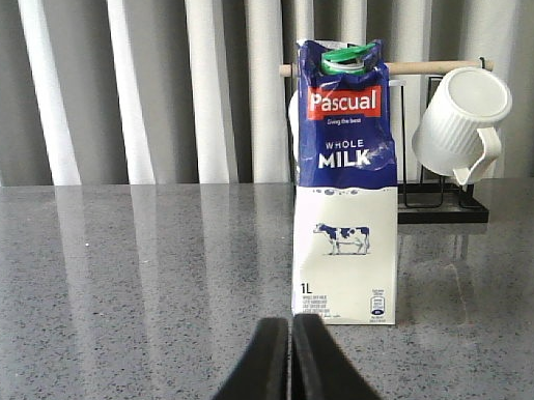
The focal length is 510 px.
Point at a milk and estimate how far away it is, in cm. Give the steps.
Pixel: (346, 182)
Edges: (343, 44), (345, 323)
Size in the image = √((345 − 343)² + (323 − 44)²) = 279 px
Actual size ≈ 19.3 cm
Depth = focal length × actual size ÷ size in the image = 510 × 19.3 ÷ 279 = 35.3 cm
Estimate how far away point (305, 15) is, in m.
0.674
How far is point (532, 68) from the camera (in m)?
0.744
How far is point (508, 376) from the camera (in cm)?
31.8
